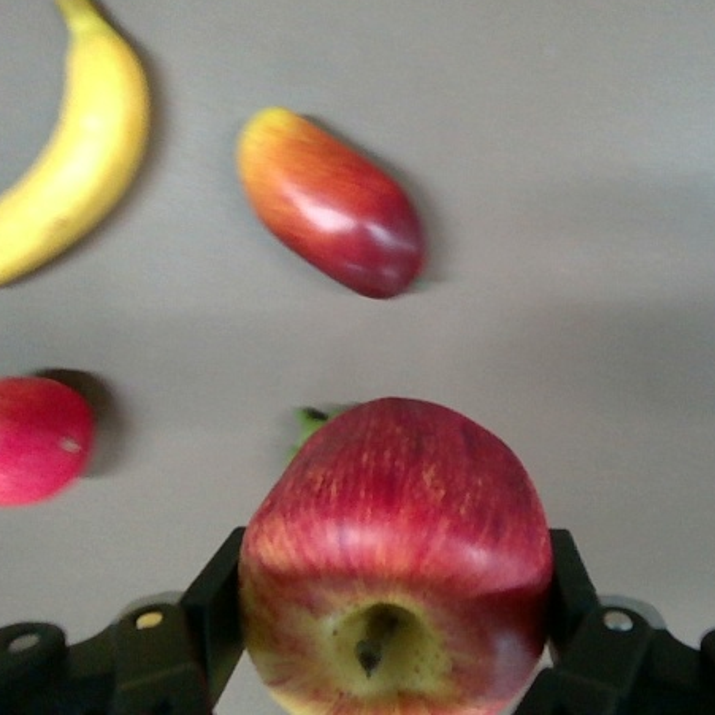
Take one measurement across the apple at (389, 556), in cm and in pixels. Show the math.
Real size ≈ 6.5 cm
Opposite edges: (240, 556), (550, 556)
Size in pixels = 550 - 240 = 310 px
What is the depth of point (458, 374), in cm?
39.0
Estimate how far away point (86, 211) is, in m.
0.34
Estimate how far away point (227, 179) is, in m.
0.36
